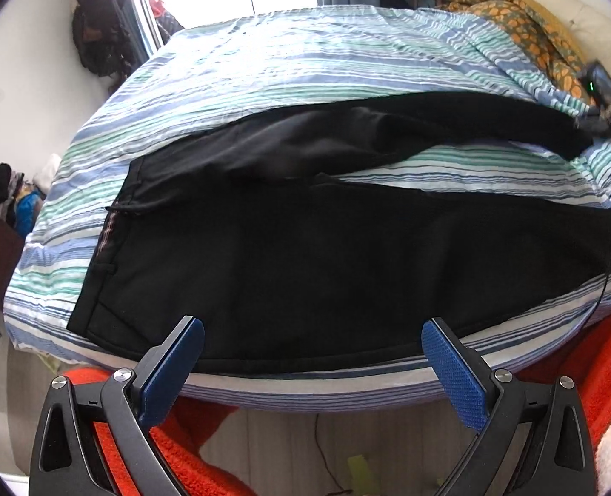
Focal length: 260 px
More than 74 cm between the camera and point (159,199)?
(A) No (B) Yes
A
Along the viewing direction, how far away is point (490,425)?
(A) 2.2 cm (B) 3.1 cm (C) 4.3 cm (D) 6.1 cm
C
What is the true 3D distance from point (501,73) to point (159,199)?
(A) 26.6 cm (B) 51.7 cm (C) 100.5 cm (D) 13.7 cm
C
